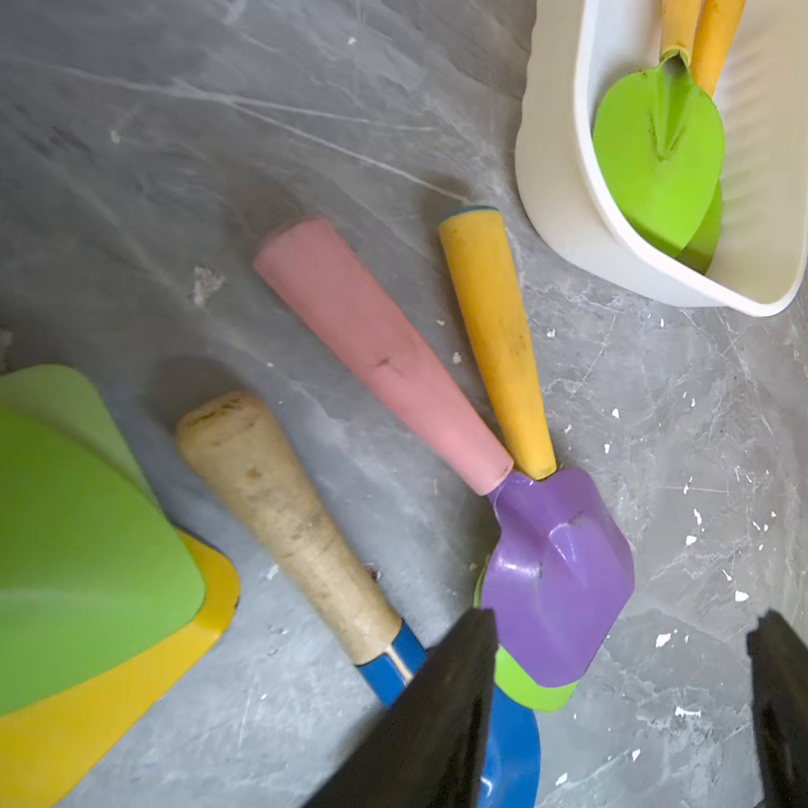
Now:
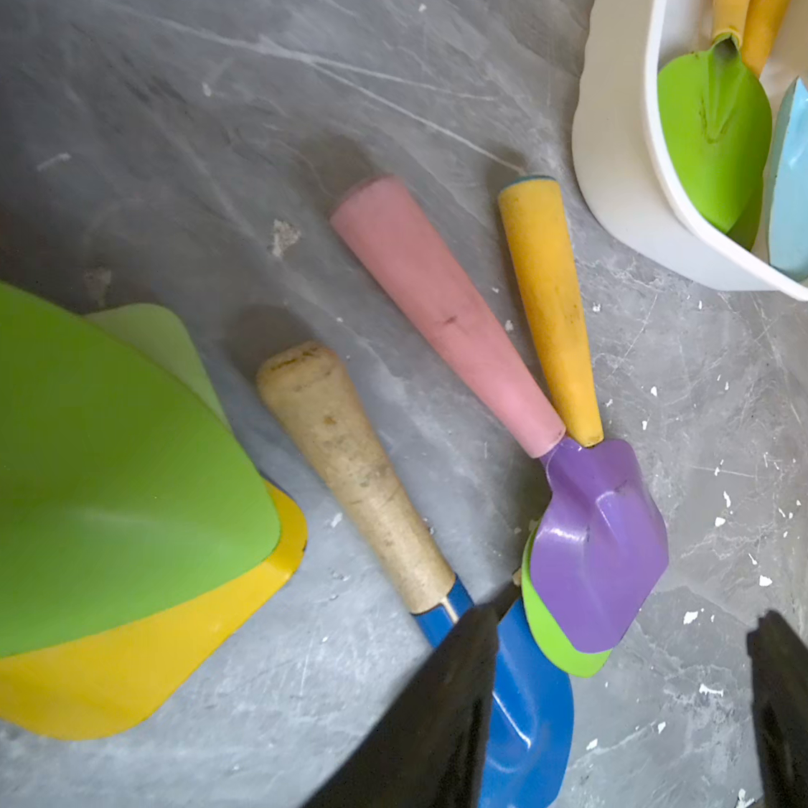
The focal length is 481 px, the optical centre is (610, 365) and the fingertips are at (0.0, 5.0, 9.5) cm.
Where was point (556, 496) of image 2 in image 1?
[505, 533]
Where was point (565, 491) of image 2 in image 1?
[514, 527]
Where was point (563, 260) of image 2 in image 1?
[507, 291]
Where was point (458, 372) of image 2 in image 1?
[396, 412]
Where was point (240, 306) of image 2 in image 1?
[158, 358]
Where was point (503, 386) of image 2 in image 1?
[442, 425]
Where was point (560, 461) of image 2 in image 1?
[508, 497]
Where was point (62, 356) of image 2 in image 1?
out of view
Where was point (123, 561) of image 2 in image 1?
[22, 640]
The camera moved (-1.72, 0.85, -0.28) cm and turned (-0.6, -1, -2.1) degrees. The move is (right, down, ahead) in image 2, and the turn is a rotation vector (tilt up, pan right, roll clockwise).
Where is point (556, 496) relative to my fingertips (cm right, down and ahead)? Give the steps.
Same point in image 1: (505, 533)
Lens distortion: small
With the camera's turn undone = (505, 533) rotated by (0.6, 1, 2.1) degrees = (508, 523)
Shift in x = 508 - 556 = -48 px
Pixels from centre = 508 - 610 = -102 px
Depth = (focal length * move right - pixels from centre * move ahead) / shift = (481 * (-1.72) - (-102) * (-0.28)) / (-48) = (-827.32 - 28.56) / (-48) = -855.88 / (-48) = 17.8 cm
Right of the camera ≈ -2.0 cm
Down from the camera ≈ 4.5 cm
From the fingertips = (right, down, depth) - fingertips = (-2.0, 4.5, 17.8) - (0.0, 5.0, 9.5) = (-2.0, -0.5, 8.3) cm
Would closing now pinch that exact spot? no
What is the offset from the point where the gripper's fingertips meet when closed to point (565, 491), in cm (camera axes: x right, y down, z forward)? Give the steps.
Same point in image 1: (514, 527)
Lens distortion: small
With the camera's turn undone = (514, 527) rotated by (0.6, 1, 2.1) degrees = (517, 517)
Shift in x = 517 - 565 = -48 px
Pixels from centre = 517 - 610 = -93 px
Depth = (focal length * move right - pixels from centre * move ahead) / shift = (481 * (-1.72) - (-93) * (-0.28)) / (-48) = (-827.32 - 26.04) / (-48) = -853.36 / (-48) = 17.8 cm
Right of the camera ≈ -1.7 cm
Down from the camera ≈ 4.3 cm
From the fingertips = (right, down, depth) - fingertips = (-1.7, 4.3, 17.8) - (0.0, 5.0, 9.5) = (-1.7, -0.7, 8.3) cm
Would closing now pinch that exact spot? no
